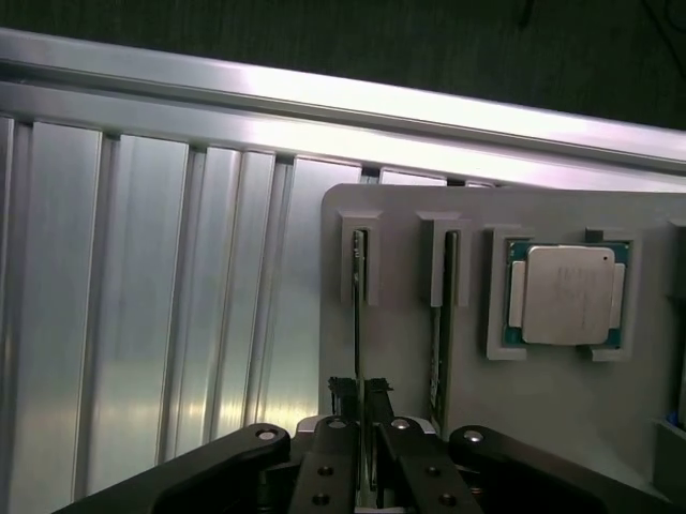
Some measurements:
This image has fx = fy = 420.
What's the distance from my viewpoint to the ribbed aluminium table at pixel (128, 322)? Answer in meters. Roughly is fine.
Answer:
About 0.20 meters
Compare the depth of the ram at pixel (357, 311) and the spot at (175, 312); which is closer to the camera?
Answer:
The ram at pixel (357, 311)
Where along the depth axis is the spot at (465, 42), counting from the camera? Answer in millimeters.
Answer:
About 1002 millimeters
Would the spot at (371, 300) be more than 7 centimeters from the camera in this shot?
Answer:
Yes
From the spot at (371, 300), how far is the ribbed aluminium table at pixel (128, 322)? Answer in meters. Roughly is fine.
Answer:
About 0.12 meters
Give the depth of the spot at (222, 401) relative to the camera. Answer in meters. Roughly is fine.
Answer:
About 0.20 meters
